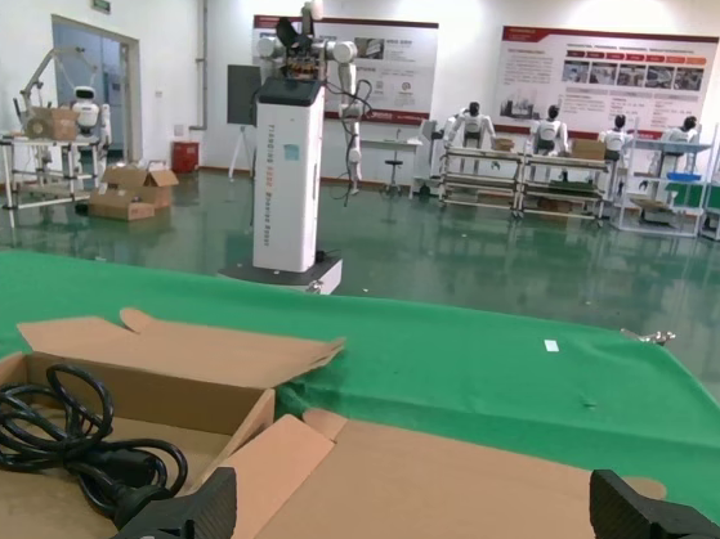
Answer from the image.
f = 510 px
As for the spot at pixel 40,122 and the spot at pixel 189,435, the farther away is the spot at pixel 40,122.
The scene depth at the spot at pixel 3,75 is 4.90 meters.
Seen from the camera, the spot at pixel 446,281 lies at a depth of 3.61 meters.
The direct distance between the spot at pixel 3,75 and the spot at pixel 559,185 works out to 5.98 meters.
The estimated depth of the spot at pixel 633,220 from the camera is 5.96 meters.
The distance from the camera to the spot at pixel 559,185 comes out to 5.98 meters.
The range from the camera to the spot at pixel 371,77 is 6.51 meters.
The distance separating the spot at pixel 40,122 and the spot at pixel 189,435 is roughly 5.17 meters.
